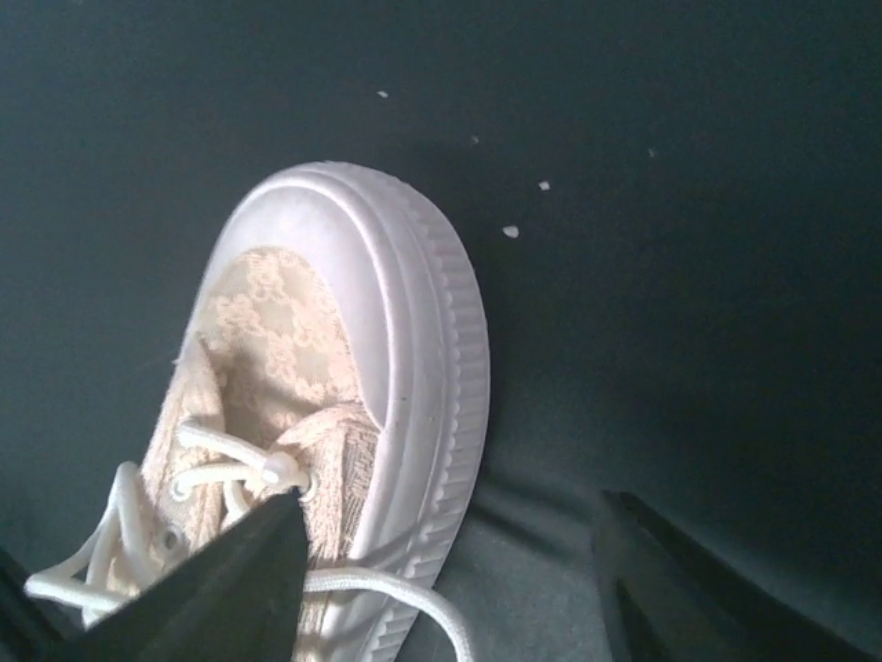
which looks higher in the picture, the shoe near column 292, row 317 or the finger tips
The shoe near column 292, row 317.
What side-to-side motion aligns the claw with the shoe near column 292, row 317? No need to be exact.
Left by 0.05 m.
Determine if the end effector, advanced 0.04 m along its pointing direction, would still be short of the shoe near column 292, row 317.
Yes.
